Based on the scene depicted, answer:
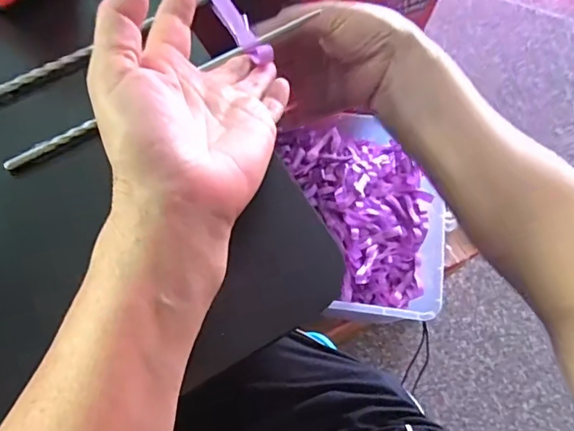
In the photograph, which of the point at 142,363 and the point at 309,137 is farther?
the point at 309,137

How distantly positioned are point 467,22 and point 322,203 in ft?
3.221

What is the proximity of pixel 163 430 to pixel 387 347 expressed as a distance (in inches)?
34.33

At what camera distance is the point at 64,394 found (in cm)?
20.1

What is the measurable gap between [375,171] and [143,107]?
543 millimetres

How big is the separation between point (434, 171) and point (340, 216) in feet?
1.008

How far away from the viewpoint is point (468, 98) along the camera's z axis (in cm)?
38.9

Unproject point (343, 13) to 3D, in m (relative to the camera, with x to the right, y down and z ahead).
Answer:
(0.038, -0.138, 0.389)

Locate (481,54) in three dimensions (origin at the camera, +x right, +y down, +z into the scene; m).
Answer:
(0.495, -0.396, 1.414)

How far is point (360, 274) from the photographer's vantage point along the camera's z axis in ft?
2.137

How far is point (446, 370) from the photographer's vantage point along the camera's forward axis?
3.421 ft

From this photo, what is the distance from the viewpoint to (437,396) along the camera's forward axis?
101.5 centimetres

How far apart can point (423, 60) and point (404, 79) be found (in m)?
0.018

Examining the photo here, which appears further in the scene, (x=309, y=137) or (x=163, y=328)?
(x=309, y=137)

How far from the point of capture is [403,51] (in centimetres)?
39.0

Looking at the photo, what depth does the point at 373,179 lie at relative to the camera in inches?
28.75

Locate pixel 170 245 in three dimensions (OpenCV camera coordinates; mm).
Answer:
(-52, 15, 220)

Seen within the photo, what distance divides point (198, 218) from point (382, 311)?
0.464 metres

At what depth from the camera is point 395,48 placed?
0.392m

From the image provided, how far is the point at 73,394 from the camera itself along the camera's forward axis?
0.654 feet
